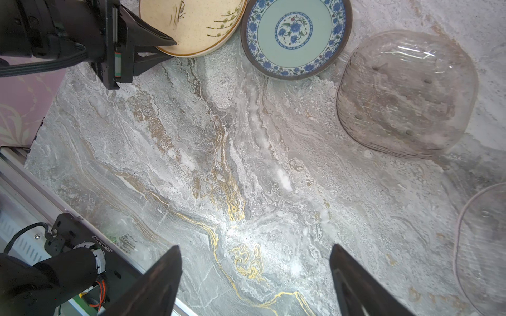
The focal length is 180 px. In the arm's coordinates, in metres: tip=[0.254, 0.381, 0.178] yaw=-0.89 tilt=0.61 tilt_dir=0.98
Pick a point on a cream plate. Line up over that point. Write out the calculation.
Cream plate: pixel (201, 23)
Where the gripper would land: (276, 205)
Error right in the image ≈ -0.114 m
Error up in the image ≈ 0.270 m
Image right, in the arm's axes = (cos(yaw), sin(yaw)) = (cos(-0.89), sin(-0.89)) = (0.629, -0.777)
Image up, in the arm's axes = (-sin(yaw), cos(yaw)) = (0.777, 0.629)
Move = error right · image right + error up · image up = -0.114 · (0.629, -0.777) + 0.270 · (0.777, 0.629) = (0.138, 0.258) m
Goal = tip + move = (0.254, 0.381) + (0.138, 0.258) = (0.392, 0.639) m
Distance to move = √(0.138² + 0.258²) = 0.293 m
Lined up already (within 0.02 m)? 0.293 ≥ 0.02, so no
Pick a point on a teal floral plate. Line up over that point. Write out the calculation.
Teal floral plate: pixel (294, 33)
Where the gripper would land: (276, 205)
Error right in the image ≈ 0.032 m
Error up in the image ≈ 0.234 m
Image right, in the arm's axes = (cos(yaw), sin(yaw)) = (cos(-0.89), sin(-0.89)) = (0.629, -0.777)
Image up, in the arm's axes = (-sin(yaw), cos(yaw)) = (0.777, 0.629)
Move = error right · image right + error up · image up = 0.032 · (0.629, -0.777) + 0.234 · (0.777, 0.629) = (0.202, 0.122) m
Goal = tip + move = (0.254, 0.381) + (0.202, 0.122) = (0.456, 0.503) m
Distance to move = √(0.202² + 0.122²) = 0.236 m
Lined up already (within 0.02 m)? 0.236 ≥ 0.02, so no
